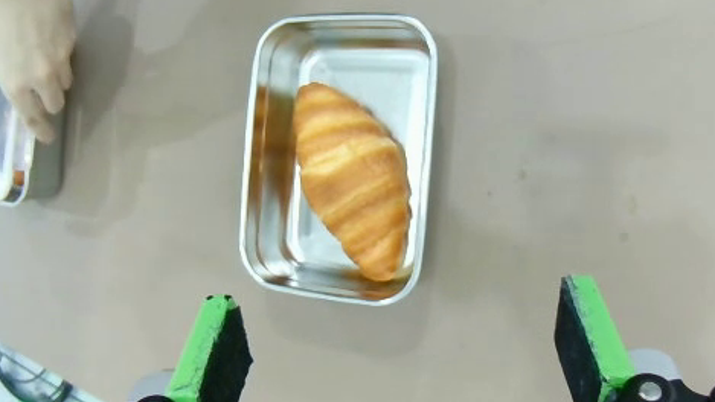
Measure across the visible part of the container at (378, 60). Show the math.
Physical size ≈ 19.1 cm
Edge pixels: (327, 298), (348, 16)
Apparent size = √((348 − 327)² + (298 − 16)²) = 283 px
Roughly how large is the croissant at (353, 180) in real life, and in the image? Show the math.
Physical size ≈ 12.7 cm
Edge pixels: (341, 92), (367, 277)
Apparent size = √((367 − 341)² + (277 − 92)²) = 187 px
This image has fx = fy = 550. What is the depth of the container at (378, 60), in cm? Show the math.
Depth = focal length × physical size ÷ apparent size = 550 × 19.1 ÷ 283 = 37.1 cm
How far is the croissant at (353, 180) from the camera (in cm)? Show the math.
Depth = focal length × physical size ÷ apparent size = 550 × 12.7 ÷ 187 = 37.4 cm
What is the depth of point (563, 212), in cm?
35.8
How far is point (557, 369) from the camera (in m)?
0.357
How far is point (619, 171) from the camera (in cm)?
34.7
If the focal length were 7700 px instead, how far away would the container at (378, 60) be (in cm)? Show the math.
Depth = focal length × physical size ÷ apparent size = 7700 × 19.1 ÷ 283 = 519.7 cm
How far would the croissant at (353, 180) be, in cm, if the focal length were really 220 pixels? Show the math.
Depth = focal length × physical size ÷ apparent size = 220 × 12.7 ÷ 187 = 14.9 cm
